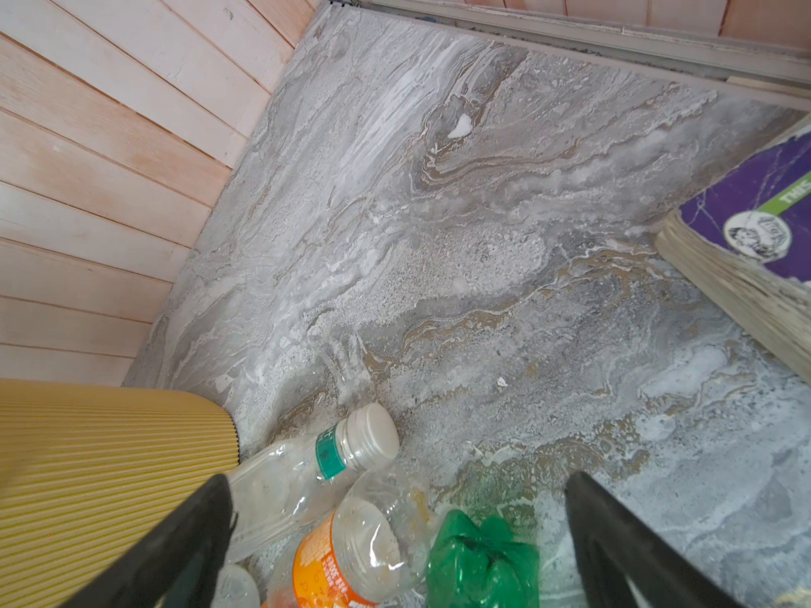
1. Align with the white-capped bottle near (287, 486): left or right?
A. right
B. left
B.
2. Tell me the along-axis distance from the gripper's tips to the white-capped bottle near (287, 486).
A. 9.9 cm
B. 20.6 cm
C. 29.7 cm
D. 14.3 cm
A.
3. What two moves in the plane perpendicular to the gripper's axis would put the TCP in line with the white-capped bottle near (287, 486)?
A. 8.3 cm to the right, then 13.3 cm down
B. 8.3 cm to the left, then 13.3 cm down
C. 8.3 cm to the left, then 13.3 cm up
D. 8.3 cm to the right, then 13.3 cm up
B.
